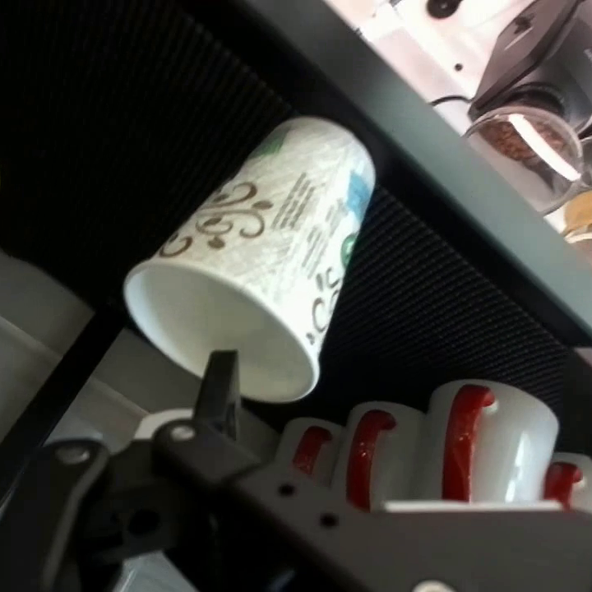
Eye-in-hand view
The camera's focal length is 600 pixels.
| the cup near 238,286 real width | 7 centimetres |
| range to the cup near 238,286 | 22 centimetres |
